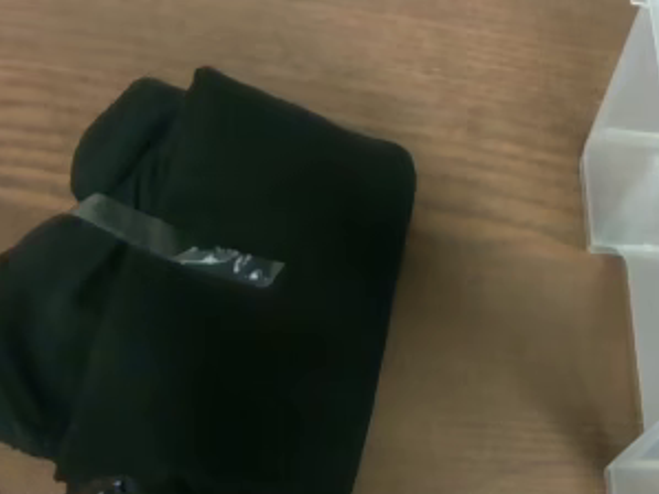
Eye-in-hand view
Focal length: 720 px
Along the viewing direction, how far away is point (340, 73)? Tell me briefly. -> 381 millimetres from the camera.
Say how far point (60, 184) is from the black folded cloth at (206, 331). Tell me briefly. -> They're about 124 millimetres apart.
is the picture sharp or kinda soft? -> it's kinda soft and a bit blurry.
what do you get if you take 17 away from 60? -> it's 43
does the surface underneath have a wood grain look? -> yes, it has a brown wood grain look.
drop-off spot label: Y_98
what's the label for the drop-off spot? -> the drop-off spot label is Y_98.
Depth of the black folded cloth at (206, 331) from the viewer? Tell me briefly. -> Close to 268 millimetres.
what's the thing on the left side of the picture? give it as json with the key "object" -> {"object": "black folded cloth"}
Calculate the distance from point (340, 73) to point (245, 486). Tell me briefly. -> About 219 millimetres apart.
